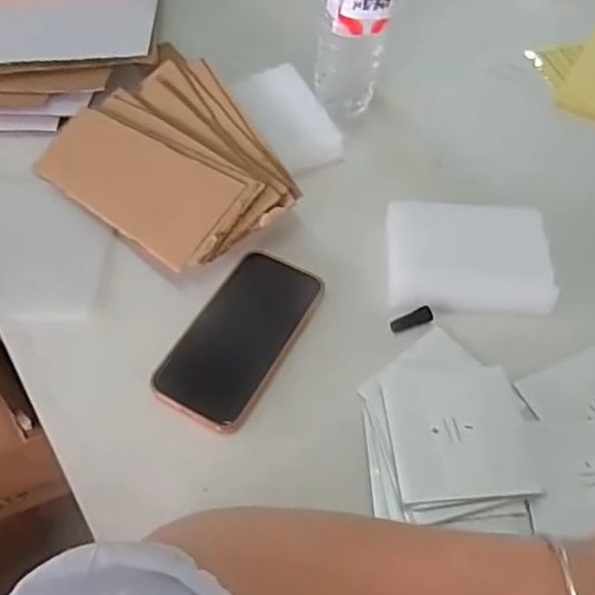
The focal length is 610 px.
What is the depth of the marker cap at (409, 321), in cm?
49.3
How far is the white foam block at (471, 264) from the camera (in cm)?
51.8
